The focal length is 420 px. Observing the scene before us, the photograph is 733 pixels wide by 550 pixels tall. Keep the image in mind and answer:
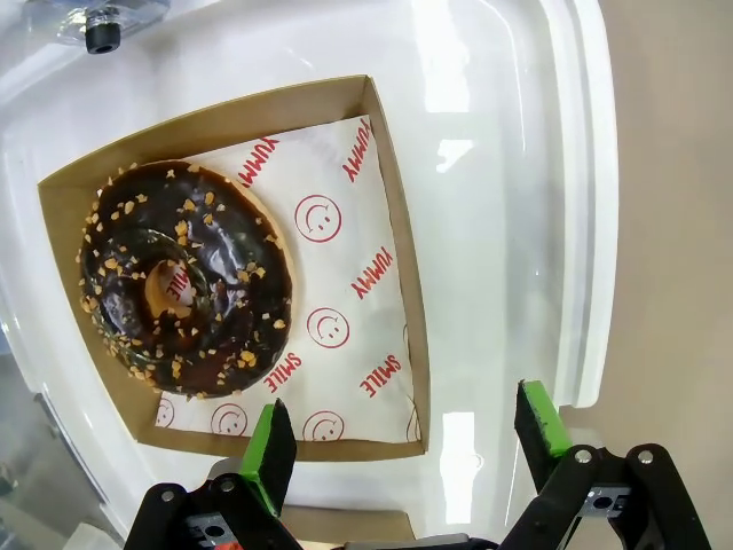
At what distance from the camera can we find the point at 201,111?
4.67 inches

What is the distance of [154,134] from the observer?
125mm

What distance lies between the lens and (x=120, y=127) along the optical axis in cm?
14.5

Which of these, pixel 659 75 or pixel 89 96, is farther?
pixel 89 96

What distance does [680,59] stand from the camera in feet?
0.375

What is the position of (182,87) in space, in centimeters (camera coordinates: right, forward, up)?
(-7.1, 13.8, 7.5)

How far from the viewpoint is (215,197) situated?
129 mm

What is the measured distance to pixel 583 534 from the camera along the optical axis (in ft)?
0.689

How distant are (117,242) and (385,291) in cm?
10.3

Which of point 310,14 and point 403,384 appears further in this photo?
point 403,384

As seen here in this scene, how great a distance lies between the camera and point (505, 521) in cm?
20.4

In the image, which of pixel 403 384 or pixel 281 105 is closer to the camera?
pixel 281 105

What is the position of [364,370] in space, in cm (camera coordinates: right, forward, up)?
(0.0, 17.2, -3.8)

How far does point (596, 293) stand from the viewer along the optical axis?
0.126m

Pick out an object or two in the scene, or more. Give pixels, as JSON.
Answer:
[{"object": "nut-sprinkled chocolate donut", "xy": [183, 280]}]

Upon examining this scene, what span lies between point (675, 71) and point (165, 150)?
0.202 m

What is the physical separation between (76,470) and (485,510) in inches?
10.68

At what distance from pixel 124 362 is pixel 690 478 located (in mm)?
325
